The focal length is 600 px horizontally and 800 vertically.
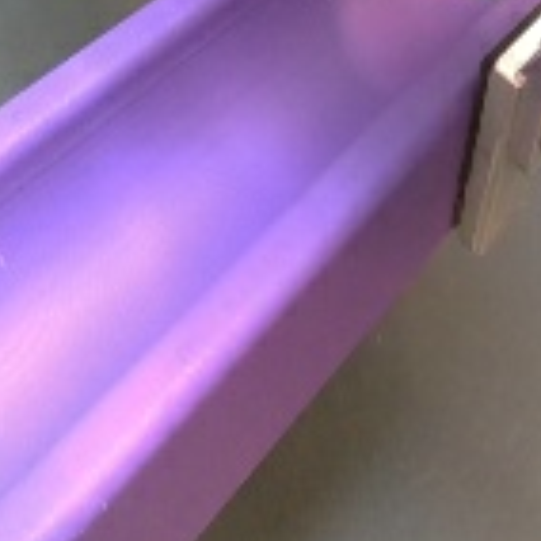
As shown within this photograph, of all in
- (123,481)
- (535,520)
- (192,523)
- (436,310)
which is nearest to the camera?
(123,481)

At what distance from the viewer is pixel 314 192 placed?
4.06 inches

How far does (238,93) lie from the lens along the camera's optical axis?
131 millimetres

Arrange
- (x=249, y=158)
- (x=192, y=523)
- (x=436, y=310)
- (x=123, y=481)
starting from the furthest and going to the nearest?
1. (x=436, y=310)
2. (x=249, y=158)
3. (x=192, y=523)
4. (x=123, y=481)

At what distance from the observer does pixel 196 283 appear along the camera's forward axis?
0.119 m

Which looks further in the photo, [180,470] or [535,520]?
[535,520]

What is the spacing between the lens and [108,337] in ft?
0.375

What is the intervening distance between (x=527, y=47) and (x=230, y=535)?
131 millimetres

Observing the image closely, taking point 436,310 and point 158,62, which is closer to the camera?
point 158,62

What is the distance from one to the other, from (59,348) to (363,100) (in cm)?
7.5

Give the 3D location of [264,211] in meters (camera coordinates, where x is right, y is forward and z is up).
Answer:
(-0.001, 0.125, 0.009)

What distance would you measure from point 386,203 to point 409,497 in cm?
9.9

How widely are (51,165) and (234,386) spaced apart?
0.177 feet

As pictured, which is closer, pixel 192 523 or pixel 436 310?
pixel 192 523

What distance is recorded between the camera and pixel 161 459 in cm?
9.0

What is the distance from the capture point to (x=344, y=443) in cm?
18.9

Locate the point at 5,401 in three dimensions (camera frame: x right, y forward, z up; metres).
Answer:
(-0.045, 0.110, -0.017)

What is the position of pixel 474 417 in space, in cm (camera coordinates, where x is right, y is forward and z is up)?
(6.6, 18.9, -3.6)

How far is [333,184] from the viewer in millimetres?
103

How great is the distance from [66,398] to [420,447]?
11.5 centimetres

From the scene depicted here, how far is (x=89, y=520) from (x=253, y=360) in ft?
0.094

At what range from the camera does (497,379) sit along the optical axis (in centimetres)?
19.3

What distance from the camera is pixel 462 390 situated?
0.632 feet
